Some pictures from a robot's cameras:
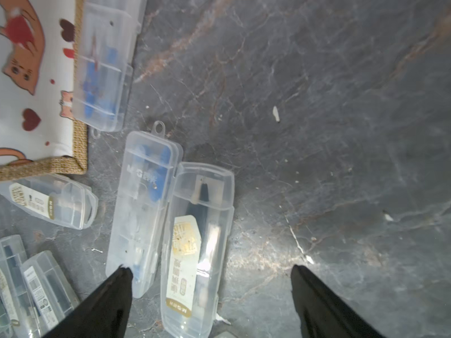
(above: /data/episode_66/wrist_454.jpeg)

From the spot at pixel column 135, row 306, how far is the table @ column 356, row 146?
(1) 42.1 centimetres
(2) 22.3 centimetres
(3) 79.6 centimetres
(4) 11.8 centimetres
2
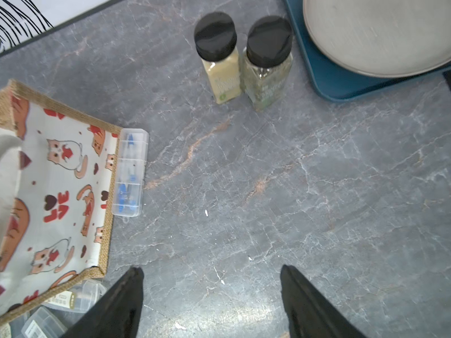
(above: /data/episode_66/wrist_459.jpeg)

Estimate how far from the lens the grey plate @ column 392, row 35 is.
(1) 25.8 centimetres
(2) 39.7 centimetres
1
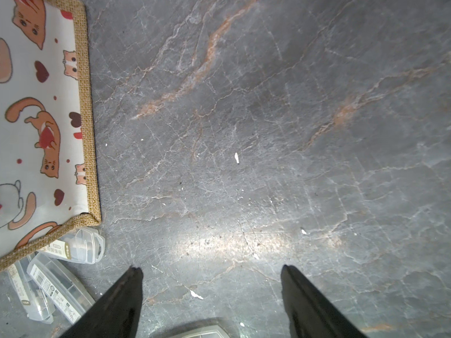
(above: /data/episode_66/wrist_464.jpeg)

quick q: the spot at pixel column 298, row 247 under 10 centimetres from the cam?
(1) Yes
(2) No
2
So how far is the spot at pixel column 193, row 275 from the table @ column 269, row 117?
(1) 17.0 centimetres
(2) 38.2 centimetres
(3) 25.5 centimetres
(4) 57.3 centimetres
1
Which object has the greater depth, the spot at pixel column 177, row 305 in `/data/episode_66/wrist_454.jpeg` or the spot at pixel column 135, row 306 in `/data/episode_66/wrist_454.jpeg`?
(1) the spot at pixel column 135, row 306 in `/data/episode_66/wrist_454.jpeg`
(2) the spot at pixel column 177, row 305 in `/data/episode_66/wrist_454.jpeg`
1
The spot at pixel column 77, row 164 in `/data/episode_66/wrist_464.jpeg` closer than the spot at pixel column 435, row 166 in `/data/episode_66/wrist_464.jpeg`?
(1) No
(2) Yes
1
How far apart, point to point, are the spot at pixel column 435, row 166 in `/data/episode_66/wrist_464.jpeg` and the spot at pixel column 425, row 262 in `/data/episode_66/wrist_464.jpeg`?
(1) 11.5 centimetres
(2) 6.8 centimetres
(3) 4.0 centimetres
2
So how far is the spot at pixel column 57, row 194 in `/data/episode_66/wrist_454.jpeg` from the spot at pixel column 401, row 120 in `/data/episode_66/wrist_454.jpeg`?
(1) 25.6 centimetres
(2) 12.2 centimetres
1
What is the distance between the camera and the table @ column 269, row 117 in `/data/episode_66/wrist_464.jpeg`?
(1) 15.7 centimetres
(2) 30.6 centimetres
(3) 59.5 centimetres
1
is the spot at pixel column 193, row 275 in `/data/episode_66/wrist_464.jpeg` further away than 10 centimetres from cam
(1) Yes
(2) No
1
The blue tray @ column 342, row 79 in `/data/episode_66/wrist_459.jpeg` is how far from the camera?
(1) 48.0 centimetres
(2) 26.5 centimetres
2
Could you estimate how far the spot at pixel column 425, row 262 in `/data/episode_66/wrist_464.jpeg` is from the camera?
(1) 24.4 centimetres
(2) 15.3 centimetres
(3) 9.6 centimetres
2
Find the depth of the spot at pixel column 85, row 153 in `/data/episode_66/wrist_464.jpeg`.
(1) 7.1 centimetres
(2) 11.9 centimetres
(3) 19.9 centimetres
3
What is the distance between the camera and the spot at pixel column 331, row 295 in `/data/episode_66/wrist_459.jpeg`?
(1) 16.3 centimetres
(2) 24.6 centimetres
2
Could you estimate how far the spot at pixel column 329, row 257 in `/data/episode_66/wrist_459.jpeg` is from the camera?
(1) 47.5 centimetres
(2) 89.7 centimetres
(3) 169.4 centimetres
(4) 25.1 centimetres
4
